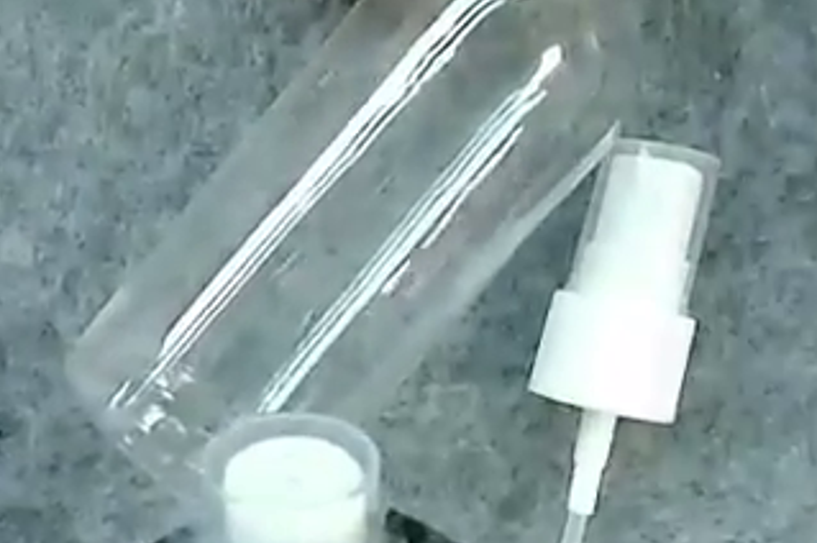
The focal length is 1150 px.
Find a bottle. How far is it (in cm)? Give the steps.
Location: (459, 103)
Opposite edges: (302, 71), (511, 254)
Size in pixels = √((511 − 302)² + (254 − 71)²) = 278 px
Actual size ≈ 4.5 cm
Depth = focal length × actual size ÷ size in pixels = 1150 × 4.5 ÷ 278 = 18.6 cm
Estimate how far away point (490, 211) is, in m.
0.190
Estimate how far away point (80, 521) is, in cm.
20.5
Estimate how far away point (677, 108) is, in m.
0.185
